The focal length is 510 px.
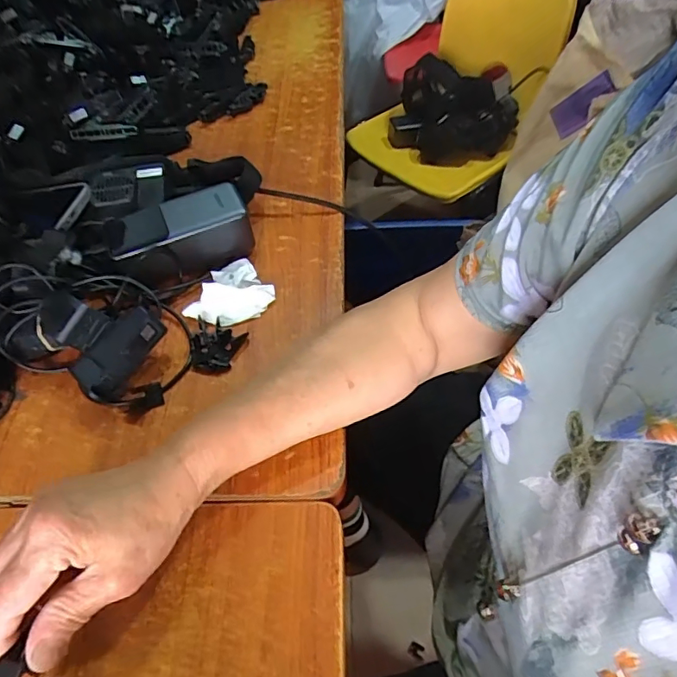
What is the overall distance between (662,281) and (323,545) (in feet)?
0.807

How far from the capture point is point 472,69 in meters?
1.199

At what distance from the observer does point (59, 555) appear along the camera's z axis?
26.7cm

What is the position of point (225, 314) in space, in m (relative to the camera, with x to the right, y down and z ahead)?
(-0.101, -0.021, 0.456)

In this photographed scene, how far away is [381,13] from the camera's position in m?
1.670

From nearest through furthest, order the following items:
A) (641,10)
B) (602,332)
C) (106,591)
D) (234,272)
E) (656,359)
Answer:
(656,359)
(602,332)
(106,591)
(234,272)
(641,10)

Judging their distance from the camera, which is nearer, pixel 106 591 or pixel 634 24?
pixel 106 591

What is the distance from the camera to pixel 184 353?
0.436 meters

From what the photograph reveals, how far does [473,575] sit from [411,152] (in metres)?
1.016

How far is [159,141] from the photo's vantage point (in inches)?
24.84

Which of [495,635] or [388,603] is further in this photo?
[388,603]

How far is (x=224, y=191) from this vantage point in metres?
0.484

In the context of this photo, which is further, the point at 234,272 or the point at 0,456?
the point at 234,272

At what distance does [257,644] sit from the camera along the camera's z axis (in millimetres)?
301

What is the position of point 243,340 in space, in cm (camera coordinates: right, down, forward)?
(-8.3, 0.2, 44.2)

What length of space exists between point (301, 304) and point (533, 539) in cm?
28.0

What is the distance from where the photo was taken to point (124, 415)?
15.61 inches

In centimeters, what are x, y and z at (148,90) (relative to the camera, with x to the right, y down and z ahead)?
(-25.1, -32.9, 67.2)

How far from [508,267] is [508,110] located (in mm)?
1004

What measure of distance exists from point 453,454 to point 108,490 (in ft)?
0.952

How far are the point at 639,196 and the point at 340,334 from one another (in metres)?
0.206

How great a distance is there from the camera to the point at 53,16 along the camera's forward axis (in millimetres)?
664

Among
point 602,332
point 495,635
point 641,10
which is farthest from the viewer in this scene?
point 641,10
